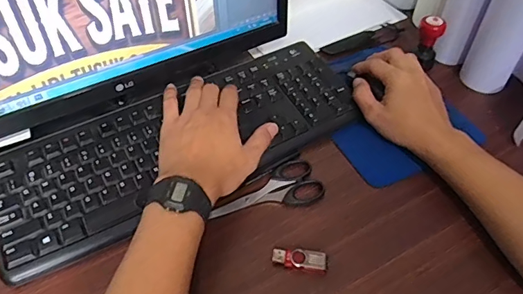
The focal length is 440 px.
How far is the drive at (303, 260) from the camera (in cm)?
43.0
